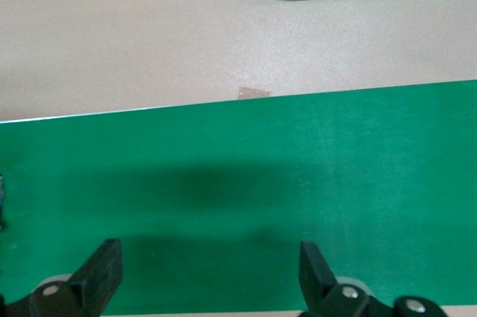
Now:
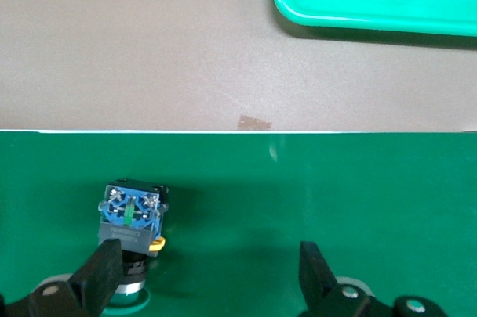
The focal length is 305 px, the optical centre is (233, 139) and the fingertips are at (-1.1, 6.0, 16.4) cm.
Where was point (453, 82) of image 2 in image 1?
[463, 29]
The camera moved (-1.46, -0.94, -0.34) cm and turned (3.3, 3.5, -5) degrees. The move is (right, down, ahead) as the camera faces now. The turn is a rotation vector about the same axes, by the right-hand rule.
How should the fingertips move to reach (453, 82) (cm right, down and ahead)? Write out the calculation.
Match in image 1: (463, 29)
Lens distortion: small
Corrected for the turn = (463, 29) rotated by (-3.3, -3.5, 5) degrees = (439, 71)
Disparity in x = 439 - 453 = -14 px
Pixels from centre = 439 - 233 = 206 px
Depth = (focal length · move right - pixels from centre · move ahead) / disparity = (305 · (-1.46) - 206 · (-0.34)) / (-14) = (-445.3 - (-70.04)) / (-14) = -375.26 / (-14) = 26.8 cm
Right of the camera ≈ 19.6 cm
Down from the camera ≈ -5.1 cm
Offset = (right, down, depth) - fingertips = (19.6, -5.1, 26.8) - (-1.1, 6.0, 16.4) = (20.7, -11.1, 10.4) cm
Would the fingertips close on that exact spot? no
